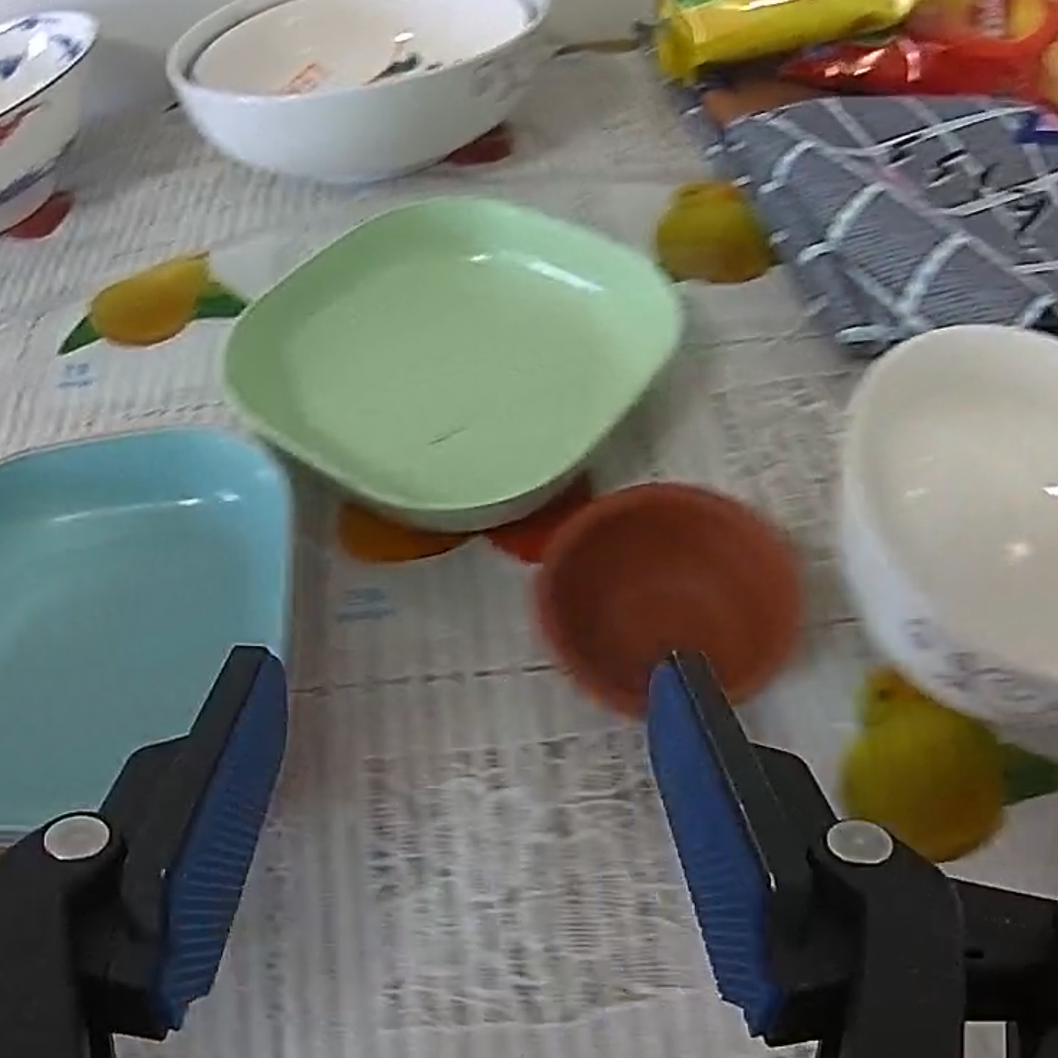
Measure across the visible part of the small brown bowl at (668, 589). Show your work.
Actual size ≈ 7.3 cm
Edges: (534, 612), (804, 579)
Apparent size = √((804 - 534)² + (612 - 579)²) = 272 px
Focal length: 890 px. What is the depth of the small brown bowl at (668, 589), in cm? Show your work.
Distance from the camera = focal length · actual size / apparent size = 890 · 7.3 / 272 = 23.9 cm
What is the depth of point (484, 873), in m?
0.207
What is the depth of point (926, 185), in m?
0.331
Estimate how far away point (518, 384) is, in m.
0.319
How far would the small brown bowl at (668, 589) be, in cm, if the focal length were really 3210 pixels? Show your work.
Distance from the camera = focal length · actual size / apparent size = 3210 · 7.3 / 272 = 86.2 cm
